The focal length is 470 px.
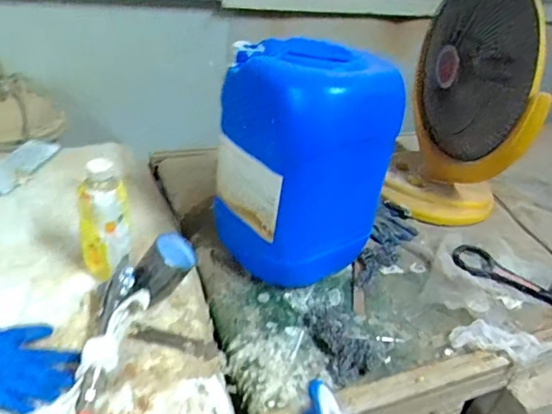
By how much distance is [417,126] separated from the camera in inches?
54.80

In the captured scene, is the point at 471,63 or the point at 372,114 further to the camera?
the point at 471,63

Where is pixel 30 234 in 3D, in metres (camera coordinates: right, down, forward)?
(-0.512, 0.057, 0.975)

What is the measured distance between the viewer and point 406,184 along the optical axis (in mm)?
1269

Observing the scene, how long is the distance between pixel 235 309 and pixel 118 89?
1.306m

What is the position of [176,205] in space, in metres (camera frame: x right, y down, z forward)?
(-0.261, -0.003, 1.226)

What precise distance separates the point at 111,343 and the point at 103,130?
129.1 cm

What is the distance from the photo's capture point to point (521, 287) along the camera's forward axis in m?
1.013

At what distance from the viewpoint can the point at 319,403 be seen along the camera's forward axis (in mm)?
425

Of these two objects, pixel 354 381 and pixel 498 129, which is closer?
pixel 354 381

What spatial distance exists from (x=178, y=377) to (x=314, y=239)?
352 millimetres

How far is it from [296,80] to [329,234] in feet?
1.078

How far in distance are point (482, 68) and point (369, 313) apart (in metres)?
0.590

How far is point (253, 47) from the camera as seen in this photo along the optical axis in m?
0.825

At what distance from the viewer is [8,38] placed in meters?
1.669

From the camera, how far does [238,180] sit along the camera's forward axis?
33.55 inches

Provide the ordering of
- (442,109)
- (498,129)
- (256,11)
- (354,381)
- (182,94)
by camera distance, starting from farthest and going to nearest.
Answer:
(182,94), (256,11), (442,109), (498,129), (354,381)

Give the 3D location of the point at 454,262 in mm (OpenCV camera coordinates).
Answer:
(401, 125, 1049)

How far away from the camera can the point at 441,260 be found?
998mm

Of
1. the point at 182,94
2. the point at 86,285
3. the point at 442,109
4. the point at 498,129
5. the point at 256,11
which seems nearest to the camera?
the point at 86,285

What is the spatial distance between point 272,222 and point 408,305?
0.324 meters

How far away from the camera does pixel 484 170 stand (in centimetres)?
113.7

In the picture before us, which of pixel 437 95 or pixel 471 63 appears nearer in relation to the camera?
pixel 471 63
